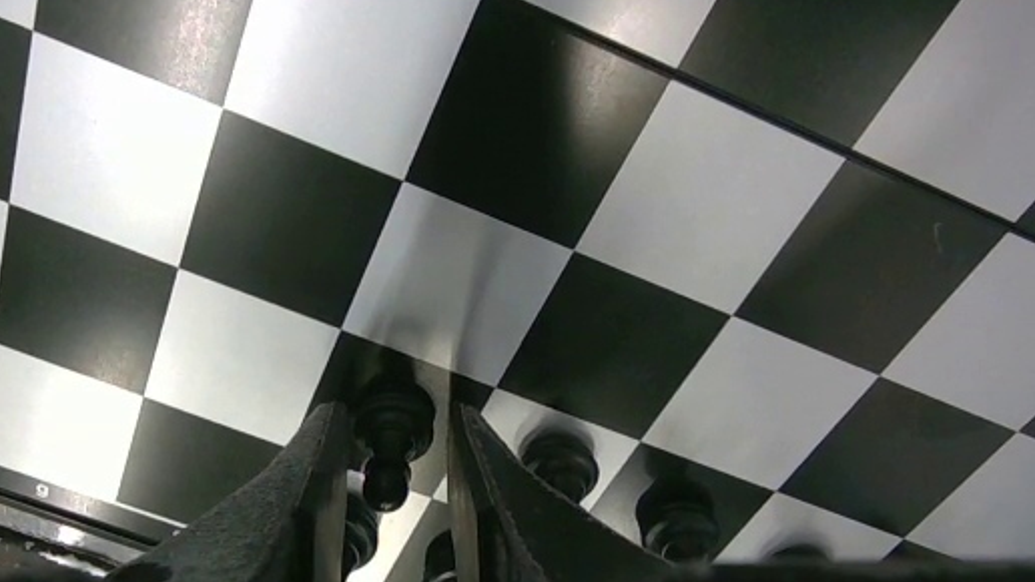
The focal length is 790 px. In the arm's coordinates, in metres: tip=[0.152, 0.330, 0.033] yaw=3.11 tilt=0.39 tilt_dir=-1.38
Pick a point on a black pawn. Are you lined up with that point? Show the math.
Black pawn: at (394, 408)
Going straight down, the gripper lands at: (393, 424)
Error right in the image ≈ 0.000 m
Error up in the image ≈ 0.003 m
Image right, in the arm's axes = (cos(yaw), sin(yaw)) = (cos(3.11), sin(3.11)) = (-1.000, 0.032)
Image up, in the arm's axes = (-sin(yaw), cos(yaw)) = (-0.032, -1.000)
Move = error right · image right + error up · image up = 0.000 · (-1.000, 0.032) + 0.003 · (-0.032, -1.000) = (0.000, -0.003) m
Goal = tip + move = (0.152, 0.330) + (0.000, -0.003) = (0.152, 0.327) m
Length of the move = √(0.000² + (-0.003)²) = 0.003 m
Lined up (within 0.02 m)? 0.003 < 0.02, so yes
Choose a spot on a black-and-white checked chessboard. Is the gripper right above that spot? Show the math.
Black-and-white checked chessboard: at (656, 141)
Going straight down, the gripper lands at: (393, 424)
Error right in the image ≈ 0.042 m
Error up in the image ≈ 0.053 m
Image right, in the arm's axes = (cos(yaw), sin(yaw)) = (cos(3.11), sin(3.11)) = (-1.000, 0.032)
Image up, in the arm's axes = (-sin(yaw), cos(yaw)) = (-0.032, -1.000)
Move = error right · image right + error up · image up = 0.042 · (-1.000, 0.032) + 0.053 · (-0.032, -1.000) = (-0.044, -0.052) m
Goal = tip + move = (0.152, 0.330) + (-0.044, -0.052) = (0.108, 0.278) m
Length of the move = √((-0.044)² + (-0.052)²) = 0.068 m
Lined up (within 0.02 m)? 0.068 ≥ 0.02, so no
